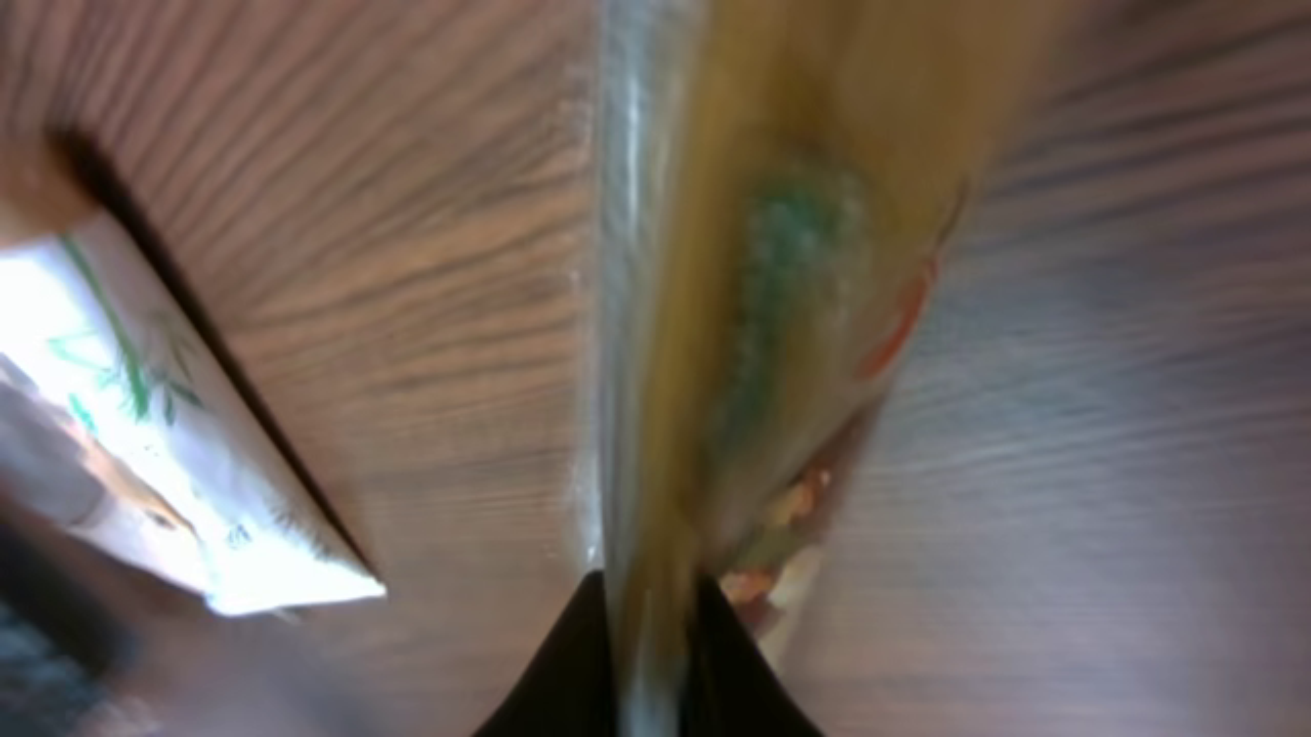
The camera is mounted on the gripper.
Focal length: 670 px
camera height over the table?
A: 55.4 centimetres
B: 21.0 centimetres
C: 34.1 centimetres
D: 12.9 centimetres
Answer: D
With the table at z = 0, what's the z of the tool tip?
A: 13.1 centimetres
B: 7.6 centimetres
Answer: B
